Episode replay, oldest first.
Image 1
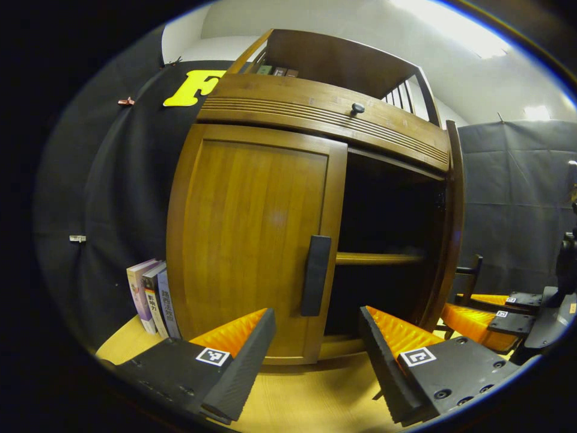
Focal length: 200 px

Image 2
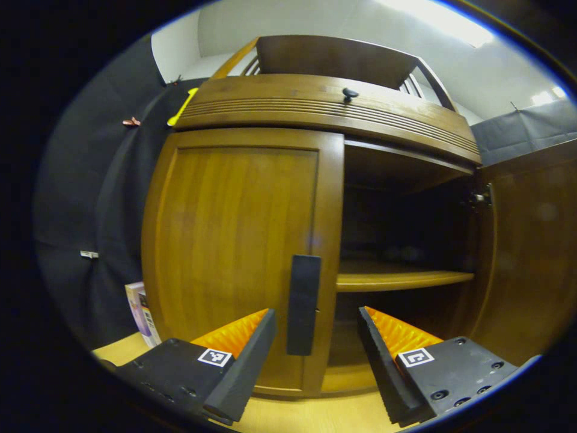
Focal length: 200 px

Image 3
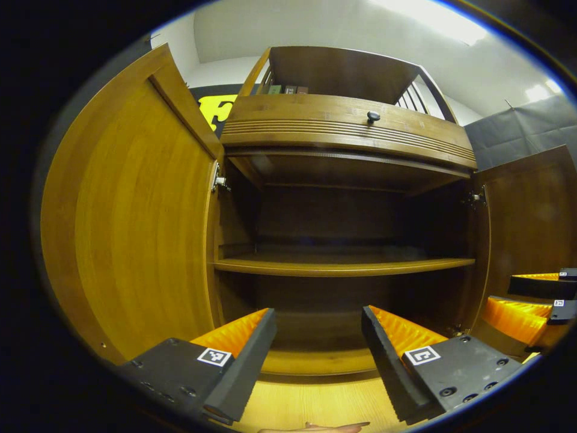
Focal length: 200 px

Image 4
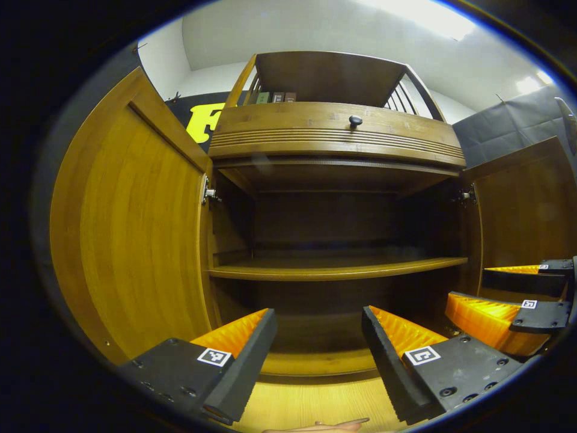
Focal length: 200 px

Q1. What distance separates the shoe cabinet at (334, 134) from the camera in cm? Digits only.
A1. 32

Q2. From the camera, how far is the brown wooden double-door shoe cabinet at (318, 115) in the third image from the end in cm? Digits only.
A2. 24

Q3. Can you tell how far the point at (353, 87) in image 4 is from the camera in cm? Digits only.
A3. 61

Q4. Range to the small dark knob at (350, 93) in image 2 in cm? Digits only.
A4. 23

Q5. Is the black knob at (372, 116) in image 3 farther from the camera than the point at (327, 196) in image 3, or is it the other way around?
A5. point at (327, 196) in image 3

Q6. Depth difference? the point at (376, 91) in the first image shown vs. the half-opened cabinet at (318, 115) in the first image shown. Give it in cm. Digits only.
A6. 34

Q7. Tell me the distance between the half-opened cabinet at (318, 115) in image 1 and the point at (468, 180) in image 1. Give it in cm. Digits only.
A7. 120

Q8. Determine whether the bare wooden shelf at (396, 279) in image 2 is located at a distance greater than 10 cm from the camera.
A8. Yes.

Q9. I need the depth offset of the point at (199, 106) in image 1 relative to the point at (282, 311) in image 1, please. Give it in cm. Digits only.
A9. 38

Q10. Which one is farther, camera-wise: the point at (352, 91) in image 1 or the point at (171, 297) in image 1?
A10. point at (352, 91) in image 1

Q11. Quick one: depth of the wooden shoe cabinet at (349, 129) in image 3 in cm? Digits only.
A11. 31

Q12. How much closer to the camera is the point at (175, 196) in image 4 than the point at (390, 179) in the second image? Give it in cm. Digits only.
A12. 21

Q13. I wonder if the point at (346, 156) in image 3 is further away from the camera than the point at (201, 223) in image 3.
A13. Yes.

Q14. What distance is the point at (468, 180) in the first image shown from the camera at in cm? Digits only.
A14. 81

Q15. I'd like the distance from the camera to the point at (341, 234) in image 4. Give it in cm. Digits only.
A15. 65

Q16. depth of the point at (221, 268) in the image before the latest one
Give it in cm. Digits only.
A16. 31

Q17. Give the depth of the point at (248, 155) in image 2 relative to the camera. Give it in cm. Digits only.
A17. 24

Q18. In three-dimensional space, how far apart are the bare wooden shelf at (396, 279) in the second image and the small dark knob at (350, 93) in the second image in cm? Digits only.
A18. 34

